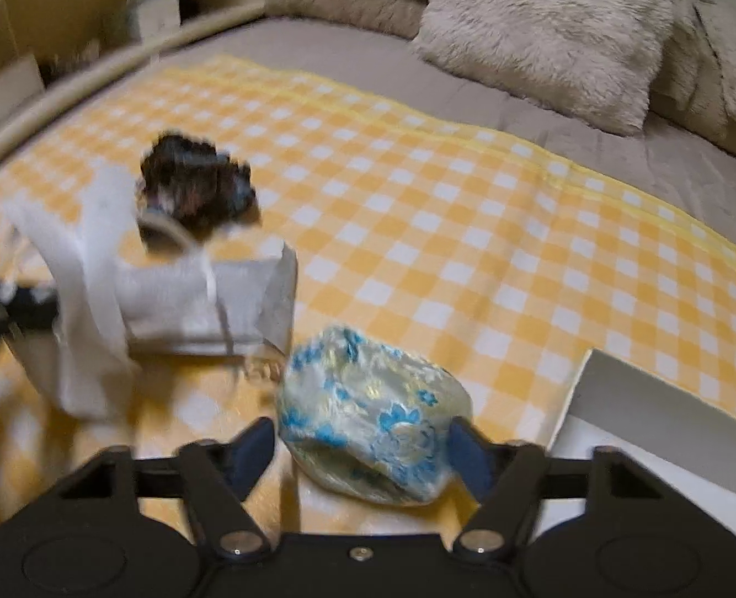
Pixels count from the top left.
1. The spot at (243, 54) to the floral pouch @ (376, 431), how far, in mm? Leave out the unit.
596
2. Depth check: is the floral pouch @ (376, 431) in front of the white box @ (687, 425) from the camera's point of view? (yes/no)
Yes.
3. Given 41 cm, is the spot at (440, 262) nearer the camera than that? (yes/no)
Yes.
